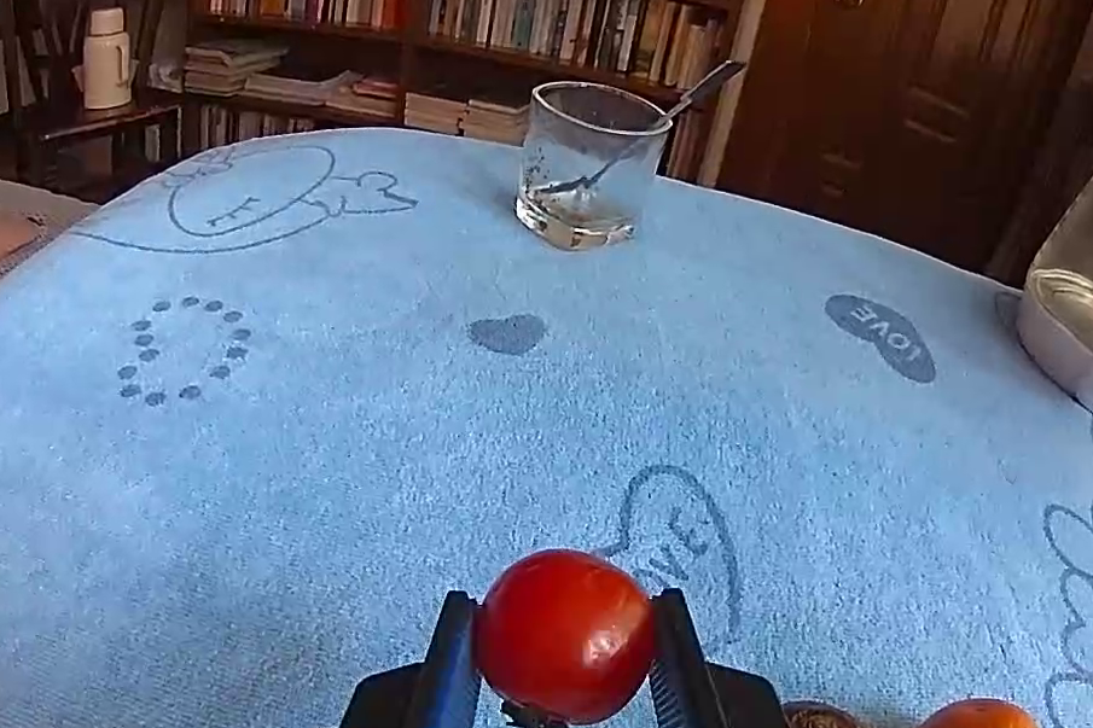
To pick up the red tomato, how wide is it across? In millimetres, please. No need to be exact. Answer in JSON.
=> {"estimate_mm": 27}
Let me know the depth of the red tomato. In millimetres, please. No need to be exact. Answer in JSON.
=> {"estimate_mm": 104}
